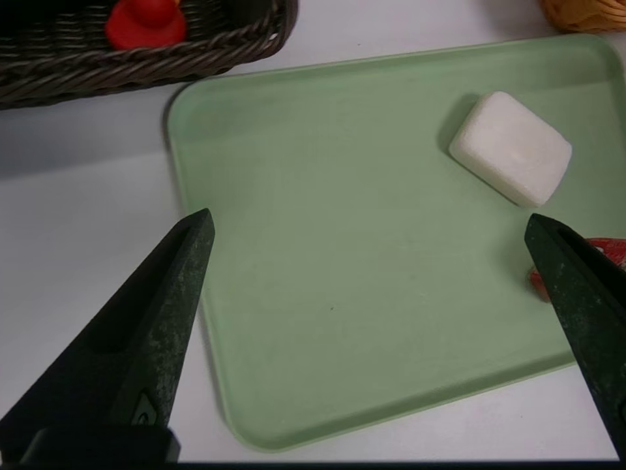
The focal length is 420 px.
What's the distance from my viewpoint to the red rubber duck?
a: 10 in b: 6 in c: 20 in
a: 10 in
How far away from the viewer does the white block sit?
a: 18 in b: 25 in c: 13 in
c: 13 in
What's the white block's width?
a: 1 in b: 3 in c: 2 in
b: 3 in
